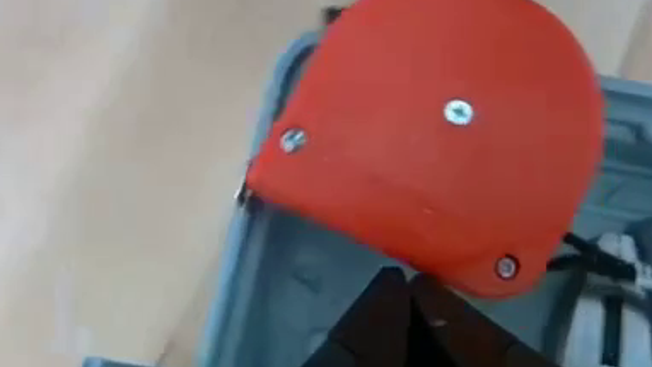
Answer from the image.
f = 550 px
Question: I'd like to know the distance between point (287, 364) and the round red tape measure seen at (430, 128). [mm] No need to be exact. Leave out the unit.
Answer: 72

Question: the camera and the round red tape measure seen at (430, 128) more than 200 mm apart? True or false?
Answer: false

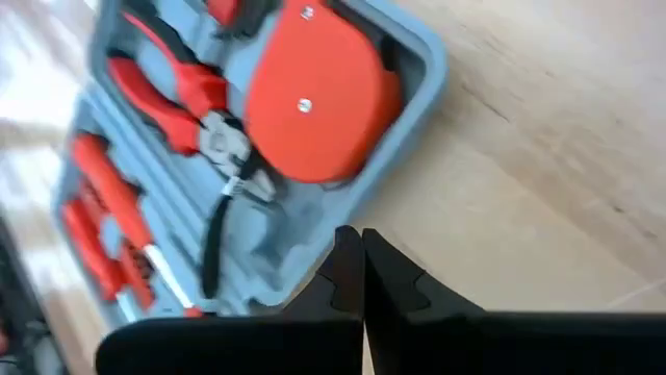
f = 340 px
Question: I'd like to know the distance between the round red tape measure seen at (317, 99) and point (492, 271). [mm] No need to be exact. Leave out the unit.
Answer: 84

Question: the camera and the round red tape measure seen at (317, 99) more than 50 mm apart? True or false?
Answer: true

